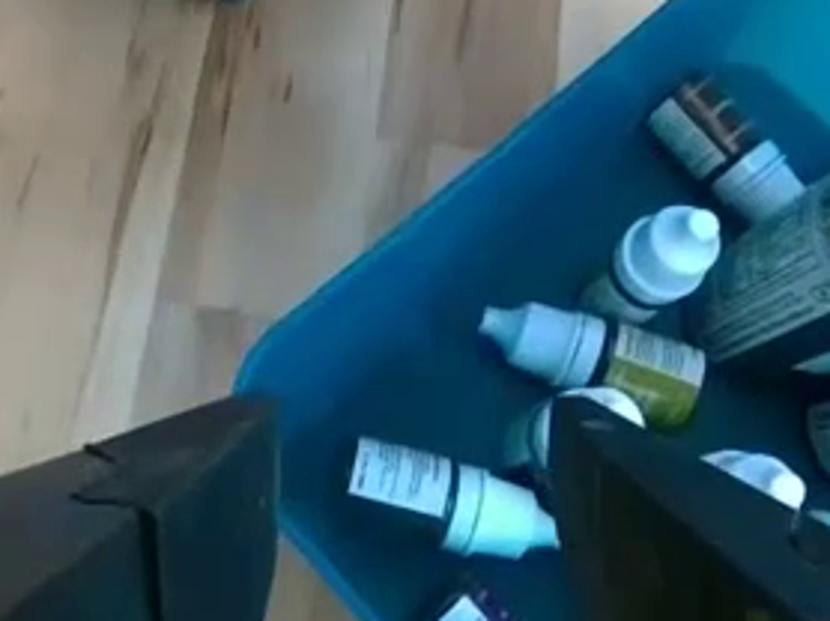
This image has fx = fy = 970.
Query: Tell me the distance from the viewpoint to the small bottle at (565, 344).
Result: Roughly 20.1 cm
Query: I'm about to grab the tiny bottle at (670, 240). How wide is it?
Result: Roughly 1.7 cm
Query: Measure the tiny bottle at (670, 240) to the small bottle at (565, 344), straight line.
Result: Roughly 3.0 cm
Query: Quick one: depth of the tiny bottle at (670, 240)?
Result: Roughly 18.8 cm
